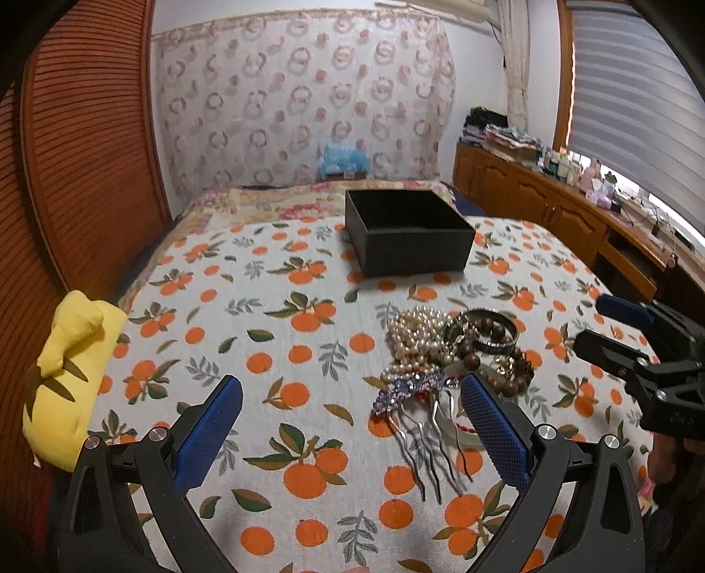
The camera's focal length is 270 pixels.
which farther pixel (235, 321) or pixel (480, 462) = Pixel (235, 321)
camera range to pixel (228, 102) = 143.7 centimeters
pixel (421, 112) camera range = 172.0 centimeters
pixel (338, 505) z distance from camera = 13.0 centimeters
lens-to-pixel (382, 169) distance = 200.8 centimeters
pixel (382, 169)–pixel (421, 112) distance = 59.2 centimeters
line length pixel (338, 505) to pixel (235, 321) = 18.4 centimeters
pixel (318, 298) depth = 26.9 centimeters
